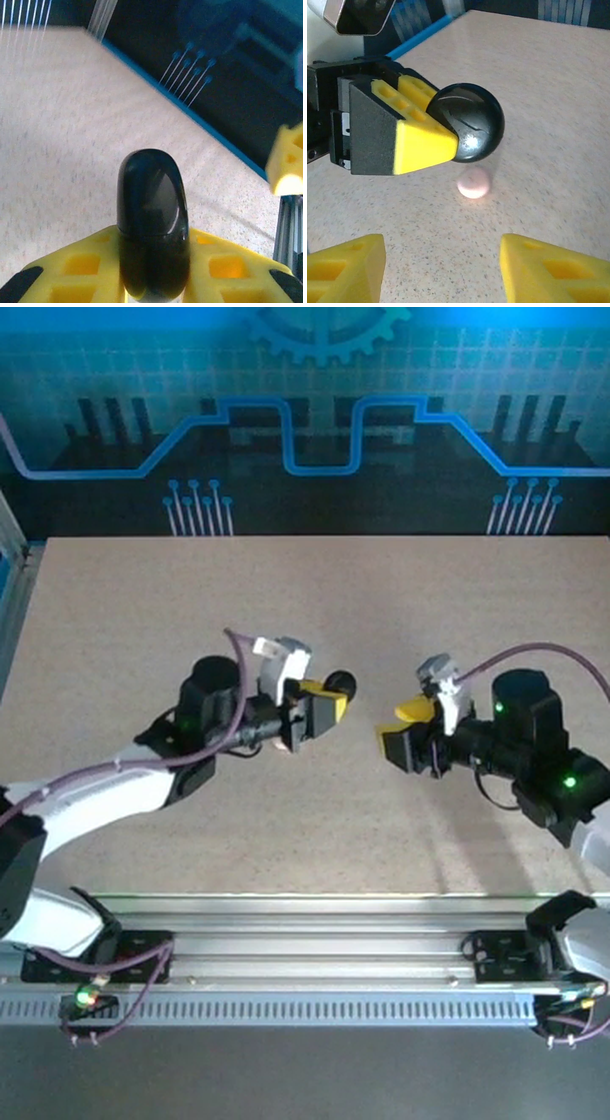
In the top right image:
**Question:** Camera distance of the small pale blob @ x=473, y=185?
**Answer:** about 0.345m

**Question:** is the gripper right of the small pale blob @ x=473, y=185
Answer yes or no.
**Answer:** no

